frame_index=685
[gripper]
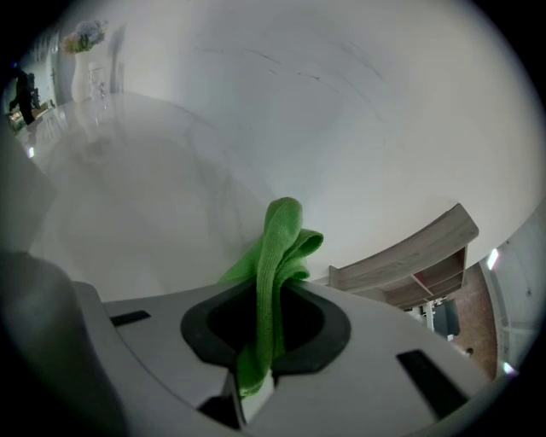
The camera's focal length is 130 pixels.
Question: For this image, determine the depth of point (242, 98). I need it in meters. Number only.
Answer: 0.223

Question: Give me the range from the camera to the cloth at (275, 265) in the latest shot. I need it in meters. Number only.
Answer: 0.093

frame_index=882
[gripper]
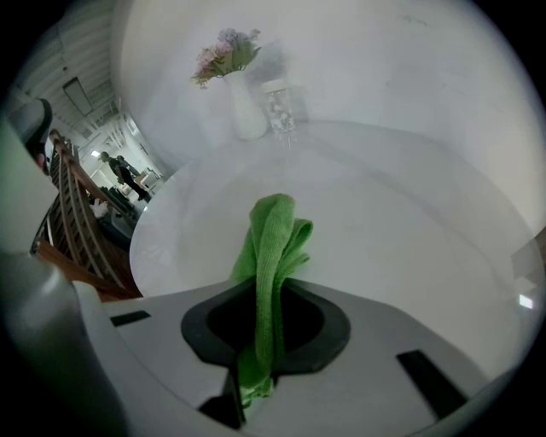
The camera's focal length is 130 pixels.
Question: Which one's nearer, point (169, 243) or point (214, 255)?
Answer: point (214, 255)

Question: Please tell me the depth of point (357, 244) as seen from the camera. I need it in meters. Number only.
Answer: 0.111

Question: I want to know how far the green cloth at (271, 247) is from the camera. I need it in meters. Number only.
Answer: 0.096

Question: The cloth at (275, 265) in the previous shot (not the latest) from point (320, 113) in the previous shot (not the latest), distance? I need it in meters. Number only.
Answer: 0.287

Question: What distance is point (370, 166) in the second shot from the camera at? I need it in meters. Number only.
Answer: 0.172

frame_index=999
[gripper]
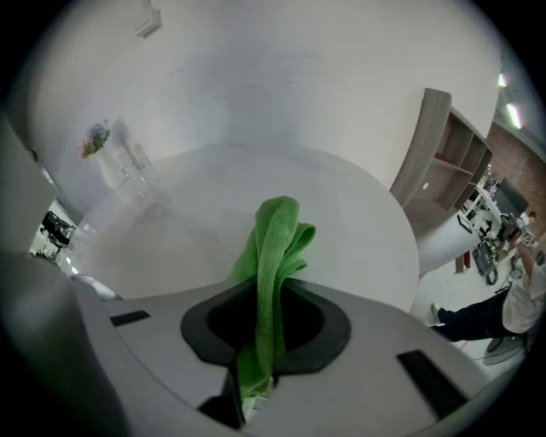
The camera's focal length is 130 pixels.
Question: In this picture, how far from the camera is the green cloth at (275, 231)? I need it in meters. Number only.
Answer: 0.098

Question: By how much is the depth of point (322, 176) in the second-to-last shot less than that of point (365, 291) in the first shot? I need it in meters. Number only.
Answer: 0.243

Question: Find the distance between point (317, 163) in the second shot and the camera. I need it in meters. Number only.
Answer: 0.208

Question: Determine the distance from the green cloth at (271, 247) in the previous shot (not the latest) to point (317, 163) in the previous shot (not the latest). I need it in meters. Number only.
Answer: 0.180

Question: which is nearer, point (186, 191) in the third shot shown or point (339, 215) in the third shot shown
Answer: point (339, 215) in the third shot shown

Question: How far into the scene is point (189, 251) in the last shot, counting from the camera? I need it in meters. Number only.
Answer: 0.150

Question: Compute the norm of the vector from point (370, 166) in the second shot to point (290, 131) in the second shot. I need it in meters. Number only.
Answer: 0.262

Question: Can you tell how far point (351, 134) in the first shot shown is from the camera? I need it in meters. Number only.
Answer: 0.220

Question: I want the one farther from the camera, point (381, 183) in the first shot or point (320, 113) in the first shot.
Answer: point (381, 183) in the first shot

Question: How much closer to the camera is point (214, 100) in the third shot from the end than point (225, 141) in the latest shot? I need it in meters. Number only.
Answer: 0.204

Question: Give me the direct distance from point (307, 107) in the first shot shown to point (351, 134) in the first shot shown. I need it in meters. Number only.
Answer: 0.107

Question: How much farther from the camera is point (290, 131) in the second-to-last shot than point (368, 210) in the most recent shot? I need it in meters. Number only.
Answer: 0.171

